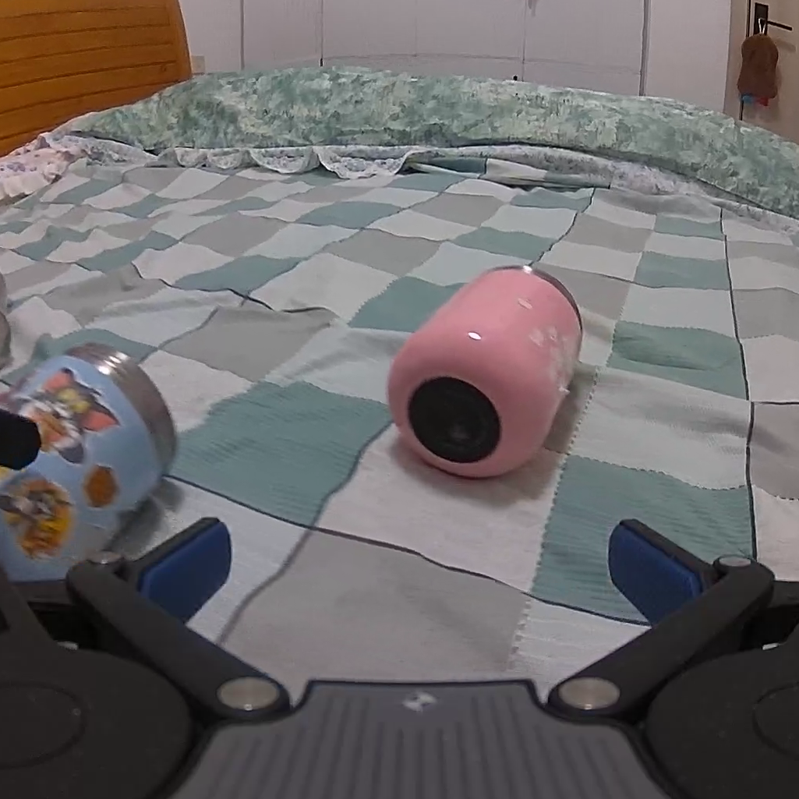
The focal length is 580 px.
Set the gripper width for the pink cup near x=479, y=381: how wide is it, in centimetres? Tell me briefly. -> Width-wise, the pink cup near x=479, y=381 comes in at 7.5cm.
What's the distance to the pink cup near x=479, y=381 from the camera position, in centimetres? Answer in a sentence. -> The z-distance from the camera to the pink cup near x=479, y=381 is 24.7cm.
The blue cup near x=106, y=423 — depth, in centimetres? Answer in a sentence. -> The distance between the lens and the blue cup near x=106, y=423 is 20.5cm.
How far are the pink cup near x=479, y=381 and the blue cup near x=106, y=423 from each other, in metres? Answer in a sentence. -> The direct distance between the pink cup near x=479, y=381 and the blue cup near x=106, y=423 works out to 0.156m.
